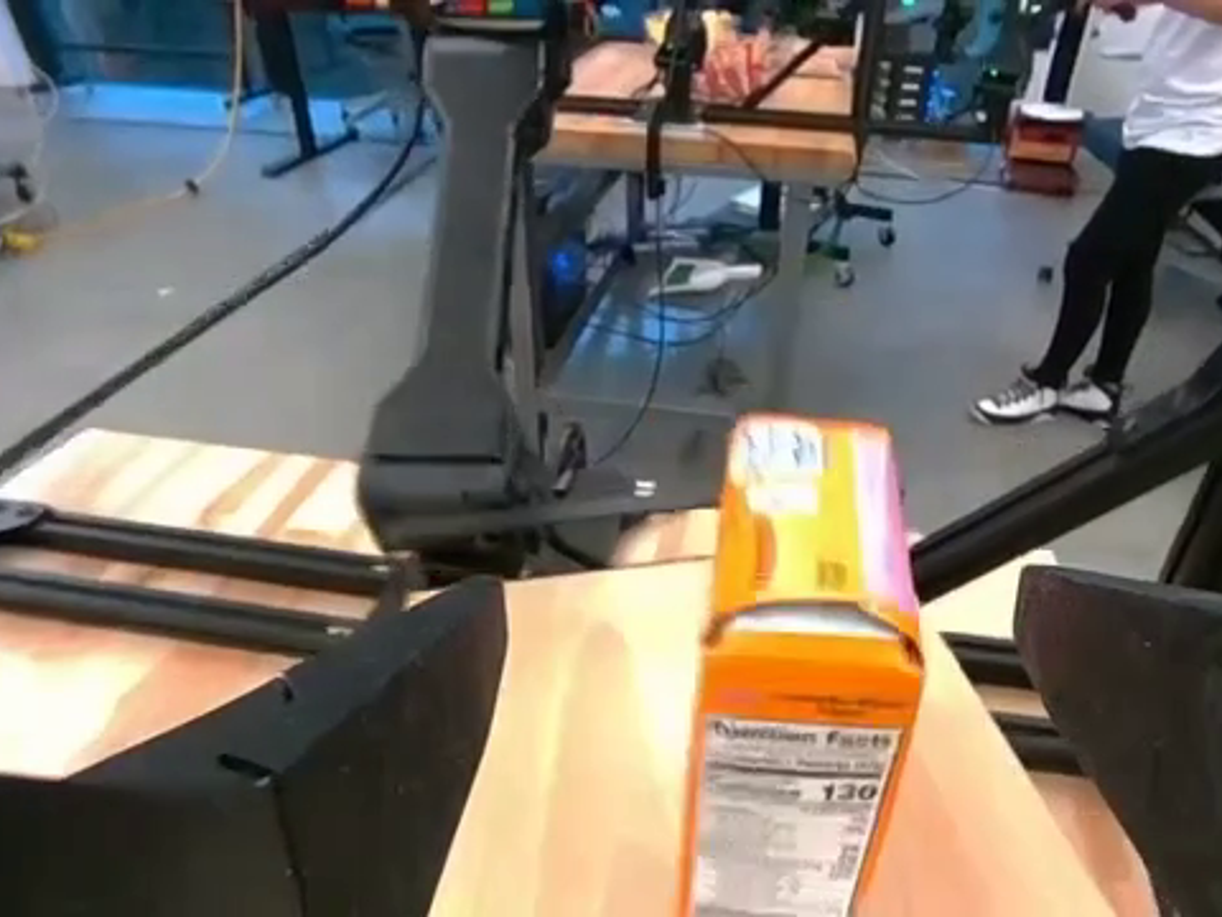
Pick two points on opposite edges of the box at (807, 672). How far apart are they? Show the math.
True span ≈ 3.5 cm
Edge pixels: (703, 660), (921, 686)
Apparent span = sqrt((921 - 703)^2 + (686 - 660)^2) = 220 px
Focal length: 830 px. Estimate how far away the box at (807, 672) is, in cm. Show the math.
Depth = focal length * true span / apparent span = 830 * 3.5 / 220 = 13.2 cm
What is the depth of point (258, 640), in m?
0.474
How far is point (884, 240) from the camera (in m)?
3.221
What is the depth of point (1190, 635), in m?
0.078
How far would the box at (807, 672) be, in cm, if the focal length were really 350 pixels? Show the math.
Depth = focal length * true span / apparent span = 350 * 3.5 / 220 = 5.6 cm
